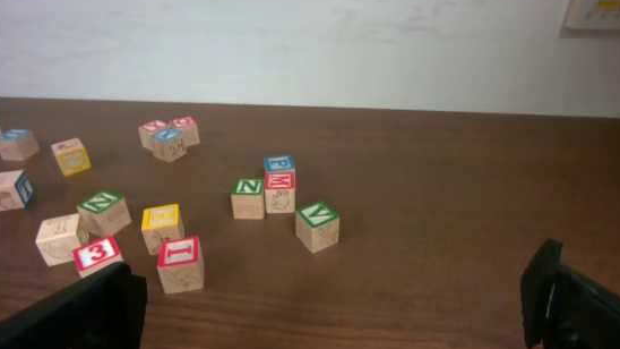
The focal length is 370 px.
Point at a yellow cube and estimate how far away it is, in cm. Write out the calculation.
Location: (70, 152)
Opposite edges: (66, 141), (76, 172)
Size in the image = sqrt((76 - 66)^2 + (172 - 141)^2) = 33 px
True size: about 4.0 cm
Depth = focal length * true size / size in the image = 370 * 4.0 / 33 = 44.8 cm
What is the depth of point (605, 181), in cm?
43.8
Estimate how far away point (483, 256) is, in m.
0.33
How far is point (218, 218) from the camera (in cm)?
37.5
